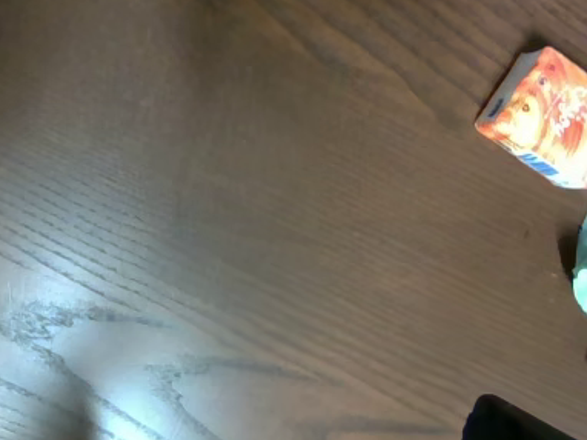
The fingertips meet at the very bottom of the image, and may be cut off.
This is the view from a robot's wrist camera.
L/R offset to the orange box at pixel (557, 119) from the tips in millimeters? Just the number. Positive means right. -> +190
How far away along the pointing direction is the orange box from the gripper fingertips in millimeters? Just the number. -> 216
